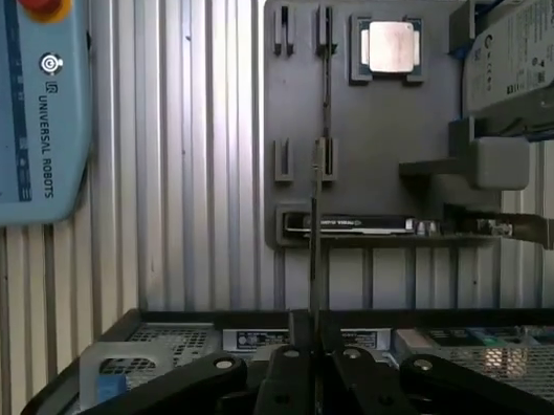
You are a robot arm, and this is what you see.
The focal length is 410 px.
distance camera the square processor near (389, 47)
33.7 centimeters

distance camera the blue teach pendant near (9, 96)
31.6 centimeters

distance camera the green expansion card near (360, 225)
28.5 centimeters

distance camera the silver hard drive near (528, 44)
26.2 centimeters

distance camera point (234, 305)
36.7 centimeters

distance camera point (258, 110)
35.8 centimeters

